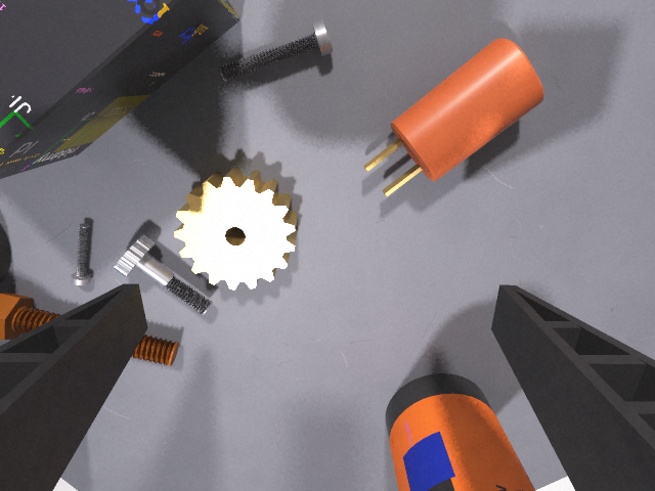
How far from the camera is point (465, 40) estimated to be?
0.16 meters

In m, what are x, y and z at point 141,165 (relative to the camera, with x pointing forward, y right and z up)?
(0.172, -0.077, 0.033)

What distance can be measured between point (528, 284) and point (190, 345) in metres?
0.17

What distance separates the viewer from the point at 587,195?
0.18 metres

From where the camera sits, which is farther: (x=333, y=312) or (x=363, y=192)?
(x=333, y=312)

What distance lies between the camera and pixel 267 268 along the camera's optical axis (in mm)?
169

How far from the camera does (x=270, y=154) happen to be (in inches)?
6.74

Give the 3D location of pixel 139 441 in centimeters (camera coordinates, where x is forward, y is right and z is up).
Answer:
(22.7, -10.3, -10.7)

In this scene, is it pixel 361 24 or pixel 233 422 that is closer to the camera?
pixel 361 24

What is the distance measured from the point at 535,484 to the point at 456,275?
0.15 metres

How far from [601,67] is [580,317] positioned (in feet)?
0.38

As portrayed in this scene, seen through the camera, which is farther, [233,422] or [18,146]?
[233,422]

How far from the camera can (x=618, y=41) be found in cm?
15.8

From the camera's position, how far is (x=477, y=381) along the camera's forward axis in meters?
0.22

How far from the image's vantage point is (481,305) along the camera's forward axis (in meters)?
0.20

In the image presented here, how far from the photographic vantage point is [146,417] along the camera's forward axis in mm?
221

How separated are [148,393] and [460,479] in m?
0.15
